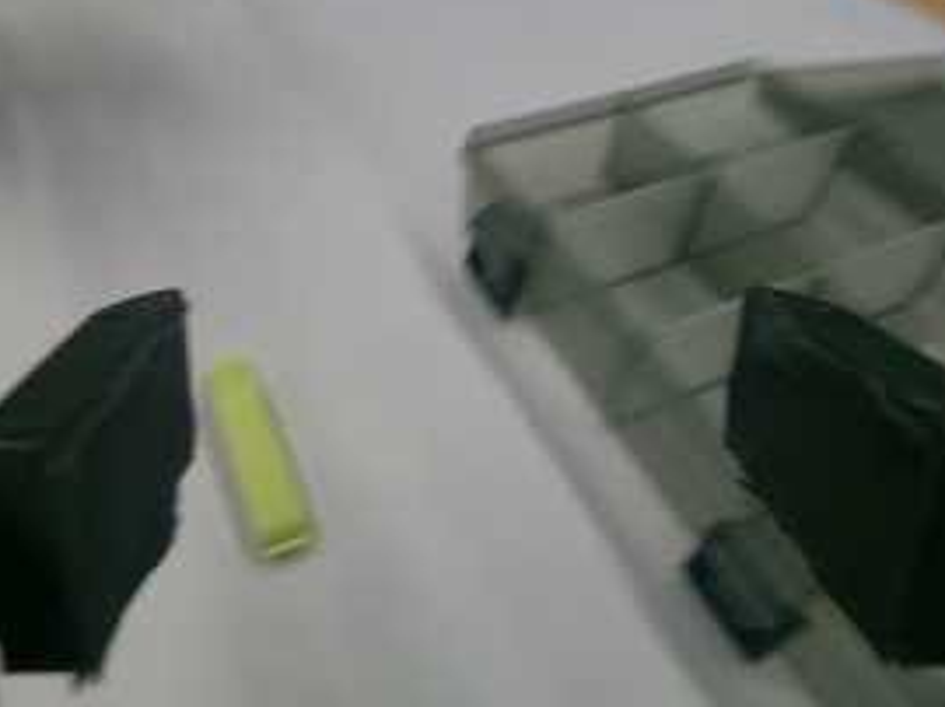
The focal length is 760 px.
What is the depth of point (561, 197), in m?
0.290
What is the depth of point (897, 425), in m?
0.069
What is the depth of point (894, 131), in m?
0.309
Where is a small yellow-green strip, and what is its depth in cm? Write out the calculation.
Location: (274, 505)
Opposite edges: (231, 464), (284, 446)
Size in the image = √((284 - 231)² + (464 - 446)²) = 56 px
Physical size ≈ 1.5 cm
Distance from the camera = focal length × physical size / size in the image = 760 × 1.5 / 56 = 20.4 cm
